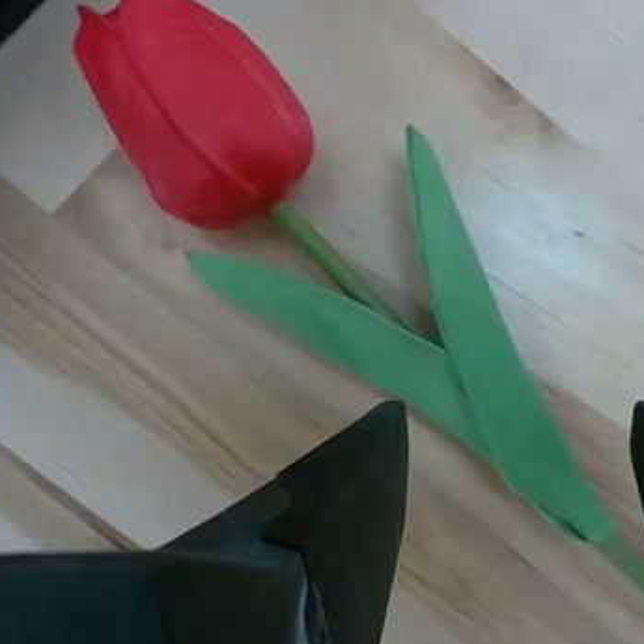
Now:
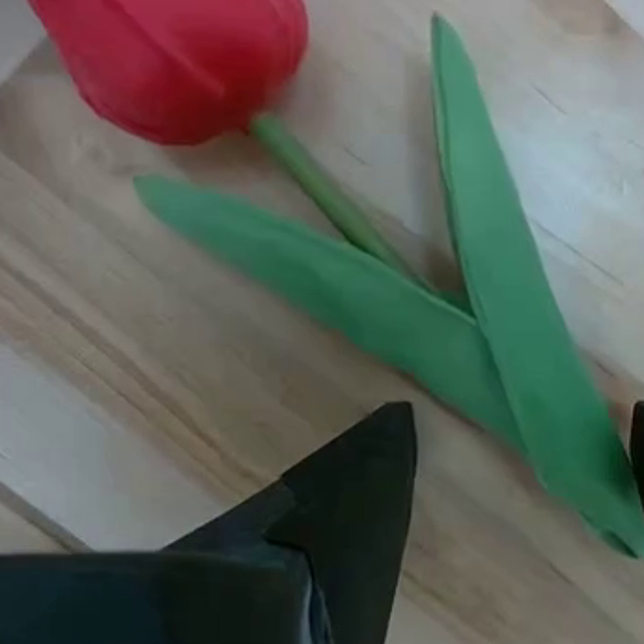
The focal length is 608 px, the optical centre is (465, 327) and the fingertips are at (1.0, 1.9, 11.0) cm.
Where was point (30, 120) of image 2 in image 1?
[99, 211]
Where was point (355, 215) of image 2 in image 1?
[353, 276]
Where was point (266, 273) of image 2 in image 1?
[284, 321]
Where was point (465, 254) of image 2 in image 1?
[437, 302]
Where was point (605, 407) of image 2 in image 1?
[553, 420]
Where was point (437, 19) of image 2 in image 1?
[411, 129]
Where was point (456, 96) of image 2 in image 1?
[426, 185]
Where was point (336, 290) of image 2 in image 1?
[338, 332]
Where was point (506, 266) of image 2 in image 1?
[466, 308]
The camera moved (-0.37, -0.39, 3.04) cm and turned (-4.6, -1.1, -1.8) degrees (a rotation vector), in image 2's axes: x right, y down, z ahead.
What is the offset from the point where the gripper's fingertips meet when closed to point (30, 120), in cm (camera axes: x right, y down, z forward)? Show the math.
Same point in image 1: (99, 211)
Lens distortion: small
With the camera's turn undone = (99, 211) rotated by (4.6, 1.1, 1.8) degrees = (112, 150)
Disparity in x = 112 - 30 = 82 px
Pixels from centre = 112 - 465 = -353 px
Depth = (focal length * move right - pixels from centre * move ahead) / disparity = (608 * (-0.37) - (-353) * 3.04) / 82 = (-224.96 - (-1073.12)) / 82 = 848.16 / 82 = 10.3 cm
Right of the camera: about -7.5 cm
Down from the camera: about -3.6 cm
From the fingertips = (right, down, depth) - fingertips = (-7.5, -3.6, 10.3) - (1.0, 1.9, 11.0) = (-8.5, -5.5, -0.7) cm
Would closing now pinch that exact spot? no
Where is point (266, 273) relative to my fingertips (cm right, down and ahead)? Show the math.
Same point in image 1: (284, 321)
Lens distortion: small
With the camera's turn undone = (284, 321) rotated by (4.6, 1.1, 1.8) degrees = (297, 267)
Disparity in x = 297 - 266 = 31 px
Pixels from centre = 297 - 465 = -168 px
Depth = (focal length * move right - pixels from centre * move ahead) / disparity = (608 * (-0.37) - (-168) * 3.04) / 31 = (-224.96 - (-510.72)) / 31 = 285.76 / 31 = 9.2 cm
Right of the camera = (x - centre x) * depth / focal length = (266 - 465) * 9.2 / 608 = -3.0 cm
Down from the camera = (y - centre y) * depth / focal length = (273 - 327) * 9.2 / 608 = -0.8 cm
From the fingertips = (right, down, depth) - fingertips = (-3.0, -0.8, 9.2) - (1.0, 1.9, 11.0) = (-4.0, -2.7, -1.8) cm
Would closing now pinch that exact spot? no
